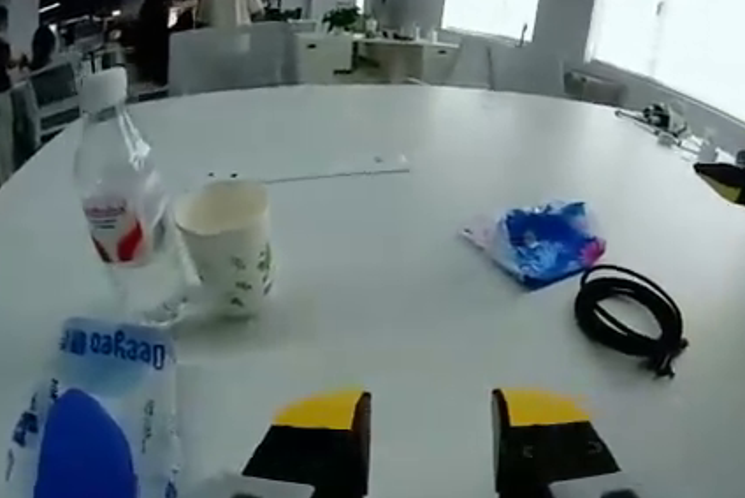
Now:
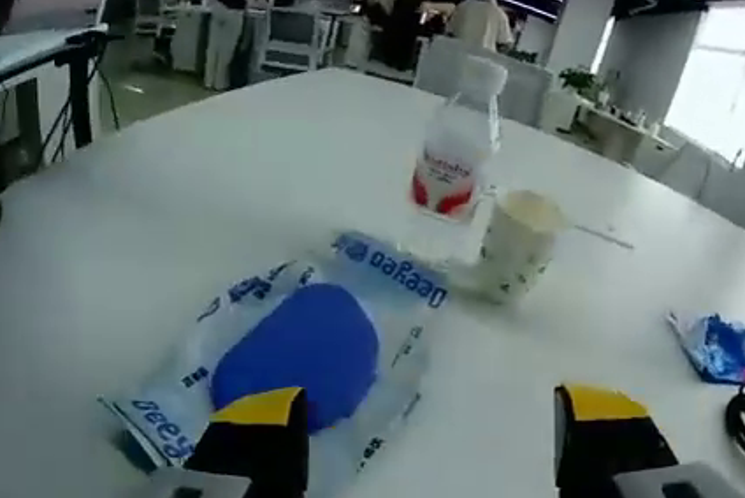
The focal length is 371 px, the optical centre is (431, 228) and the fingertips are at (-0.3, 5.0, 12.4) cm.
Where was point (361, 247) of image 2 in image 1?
[80, 336]
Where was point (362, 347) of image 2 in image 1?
[115, 448]
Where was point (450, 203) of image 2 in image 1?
[127, 247]
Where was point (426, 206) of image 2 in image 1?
[111, 261]
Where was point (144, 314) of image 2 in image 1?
out of view
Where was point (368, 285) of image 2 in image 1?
[97, 376]
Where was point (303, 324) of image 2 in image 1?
[65, 447]
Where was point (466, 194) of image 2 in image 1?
[136, 230]
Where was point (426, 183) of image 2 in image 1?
[98, 238]
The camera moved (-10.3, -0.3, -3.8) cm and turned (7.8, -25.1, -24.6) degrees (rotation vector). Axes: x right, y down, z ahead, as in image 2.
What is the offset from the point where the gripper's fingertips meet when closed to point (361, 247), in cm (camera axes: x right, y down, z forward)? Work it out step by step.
In image 1: (80, 336)
Lens distortion: too large to triangulate
Depth by eye ≈ 25.9 cm
Right of the camera = (x − centre x) × depth / focal length = (361 − 431) × 25.9 / 371 = -4.9 cm
Down from the camera = (y − centre y) × depth / focal length = (247 − 228) × 25.9 / 371 = 1.3 cm
Offset = (right, down, depth) − fingertips = (-4.9, 1.3, 25.9) − (-0.3, 5.0, 12.4) = (-4.6, -3.7, 13.5) cm
Between the fingers? no
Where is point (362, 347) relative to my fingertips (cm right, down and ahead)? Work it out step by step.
In image 1: (115, 448)
Lens distortion: too large to triangulate
Depth by eye ≈ 20.4 cm
Right of the camera ≈ -4.0 cm
Down from the camera ≈ 6.9 cm
Offset = (right, down, depth) − fingertips = (-4.0, 6.9, 20.4) − (-0.3, 5.0, 12.4) = (-3.7, 1.9, 8.0) cm
Between the fingers? no
